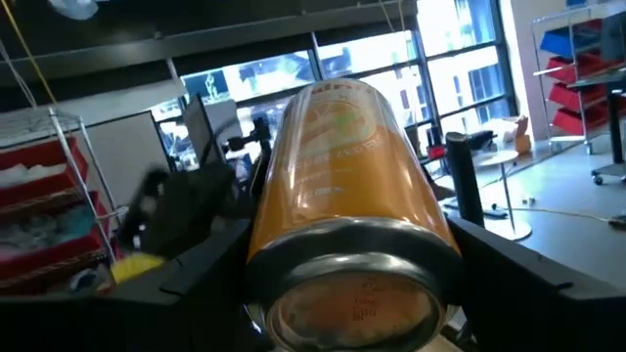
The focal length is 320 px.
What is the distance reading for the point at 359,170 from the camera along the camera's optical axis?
3.68 inches

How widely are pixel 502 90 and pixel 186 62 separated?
13.749ft

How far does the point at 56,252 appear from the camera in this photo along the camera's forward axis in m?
1.982

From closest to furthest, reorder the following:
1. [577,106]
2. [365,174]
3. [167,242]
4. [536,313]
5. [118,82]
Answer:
1. [536,313]
2. [365,174]
3. [167,242]
4. [118,82]
5. [577,106]

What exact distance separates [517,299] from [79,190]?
262.7cm

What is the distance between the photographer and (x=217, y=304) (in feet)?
0.252

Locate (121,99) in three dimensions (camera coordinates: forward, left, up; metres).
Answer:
(3.344, 2.102, 0.824)

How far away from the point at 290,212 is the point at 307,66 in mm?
4078

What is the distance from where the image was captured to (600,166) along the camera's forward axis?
327.3cm

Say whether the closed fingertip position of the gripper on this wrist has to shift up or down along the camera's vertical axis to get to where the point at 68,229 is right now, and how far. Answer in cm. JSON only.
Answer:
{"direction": "down", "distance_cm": 34.2}

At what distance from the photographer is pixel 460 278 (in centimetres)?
8.4

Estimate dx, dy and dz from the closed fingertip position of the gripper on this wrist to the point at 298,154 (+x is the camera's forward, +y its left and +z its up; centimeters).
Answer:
(-0.5, 1.7, 2.6)

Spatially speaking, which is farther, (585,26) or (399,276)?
(585,26)

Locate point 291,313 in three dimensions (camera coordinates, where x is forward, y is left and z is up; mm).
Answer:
(84, 7, -36)

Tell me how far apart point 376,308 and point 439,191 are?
370.6 cm

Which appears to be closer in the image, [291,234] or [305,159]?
[291,234]

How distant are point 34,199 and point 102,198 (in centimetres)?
39.8

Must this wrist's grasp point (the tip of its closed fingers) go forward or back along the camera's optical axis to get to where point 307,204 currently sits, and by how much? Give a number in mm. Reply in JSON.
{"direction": "back", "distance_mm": 24}

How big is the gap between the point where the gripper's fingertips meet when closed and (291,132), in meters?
0.041

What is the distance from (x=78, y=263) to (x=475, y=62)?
4858 mm

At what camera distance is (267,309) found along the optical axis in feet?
0.272

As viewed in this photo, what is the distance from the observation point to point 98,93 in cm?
329.2

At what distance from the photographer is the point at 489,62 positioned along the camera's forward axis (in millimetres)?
4370

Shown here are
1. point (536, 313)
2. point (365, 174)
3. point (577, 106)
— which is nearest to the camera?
point (536, 313)

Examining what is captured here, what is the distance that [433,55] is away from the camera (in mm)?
4178

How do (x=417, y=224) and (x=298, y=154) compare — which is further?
(x=298, y=154)

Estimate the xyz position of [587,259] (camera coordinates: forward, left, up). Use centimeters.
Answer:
(203.2, -173.6, -53.8)
